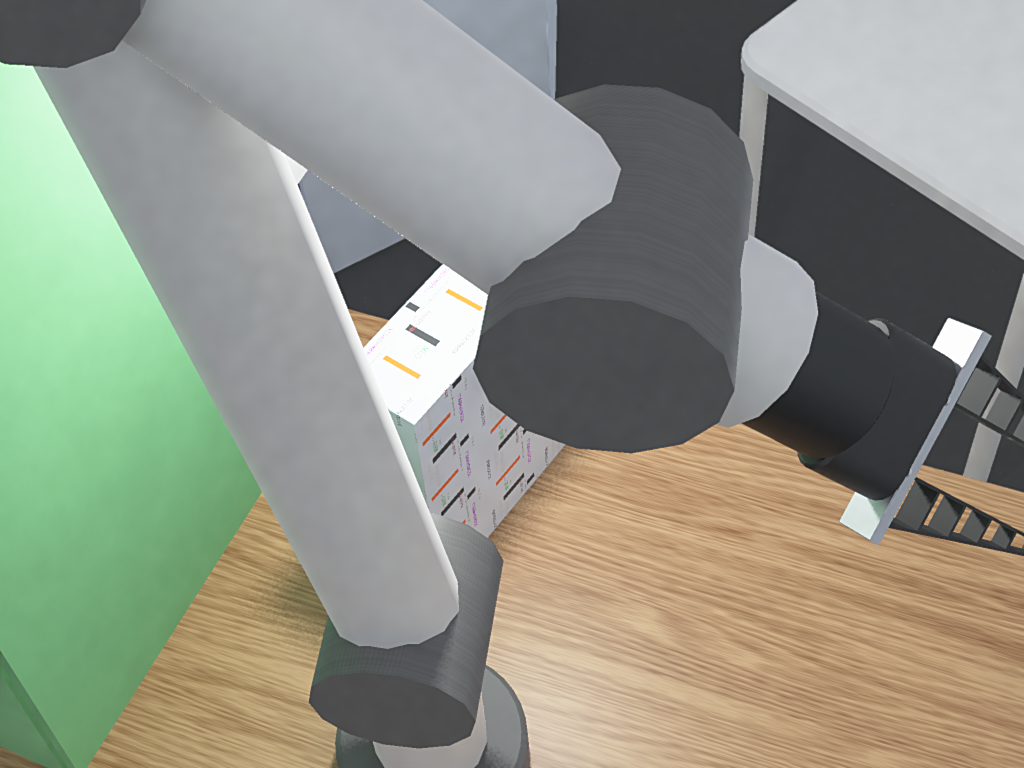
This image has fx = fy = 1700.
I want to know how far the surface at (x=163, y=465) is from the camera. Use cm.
109.2
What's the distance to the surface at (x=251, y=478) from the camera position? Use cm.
122.5
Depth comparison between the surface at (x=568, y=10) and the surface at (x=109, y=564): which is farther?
surface at (x=568, y=10)
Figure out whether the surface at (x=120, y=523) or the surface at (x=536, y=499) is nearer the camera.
surface at (x=120, y=523)
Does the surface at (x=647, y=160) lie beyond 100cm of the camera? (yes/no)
No.
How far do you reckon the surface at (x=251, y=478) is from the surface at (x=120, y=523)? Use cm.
17.2
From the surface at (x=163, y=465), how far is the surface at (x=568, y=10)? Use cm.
163.8
